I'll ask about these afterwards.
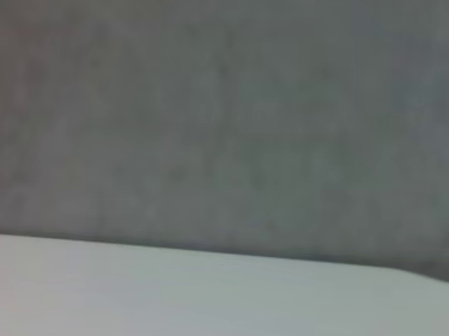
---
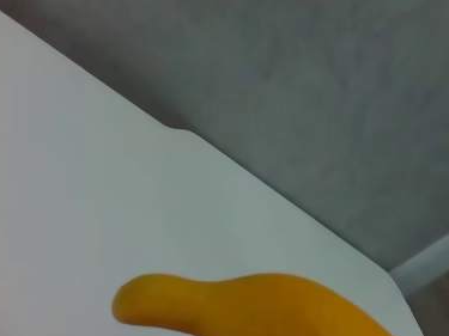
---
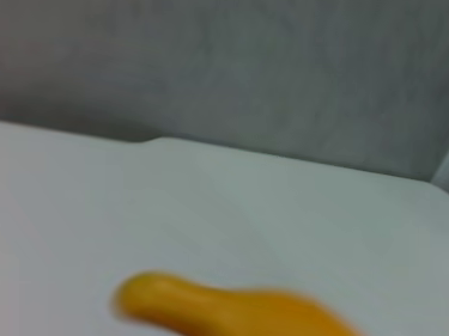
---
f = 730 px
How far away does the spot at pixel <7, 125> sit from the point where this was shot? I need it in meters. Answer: About 0.528 metres
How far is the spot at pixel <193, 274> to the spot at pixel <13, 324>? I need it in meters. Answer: About 0.130 metres
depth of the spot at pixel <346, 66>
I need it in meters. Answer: About 0.677 metres
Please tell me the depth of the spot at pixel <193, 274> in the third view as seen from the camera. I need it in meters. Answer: About 0.454 metres
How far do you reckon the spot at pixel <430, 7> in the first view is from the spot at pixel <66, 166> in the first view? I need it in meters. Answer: About 0.309 metres
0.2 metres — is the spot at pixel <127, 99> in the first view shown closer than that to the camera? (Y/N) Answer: N
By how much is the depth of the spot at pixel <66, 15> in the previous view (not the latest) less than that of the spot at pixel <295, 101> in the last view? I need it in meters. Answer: 0.129 metres
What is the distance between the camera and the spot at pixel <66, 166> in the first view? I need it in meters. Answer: About 0.598 metres
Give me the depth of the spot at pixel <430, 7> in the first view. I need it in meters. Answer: About 0.538 metres
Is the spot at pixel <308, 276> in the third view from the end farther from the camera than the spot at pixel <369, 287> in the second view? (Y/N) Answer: N
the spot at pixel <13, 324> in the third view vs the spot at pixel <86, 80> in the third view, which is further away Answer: The spot at pixel <86, 80> in the third view
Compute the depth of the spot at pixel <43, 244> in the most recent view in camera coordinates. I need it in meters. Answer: About 0.419 metres
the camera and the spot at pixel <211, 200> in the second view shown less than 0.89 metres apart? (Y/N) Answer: Y
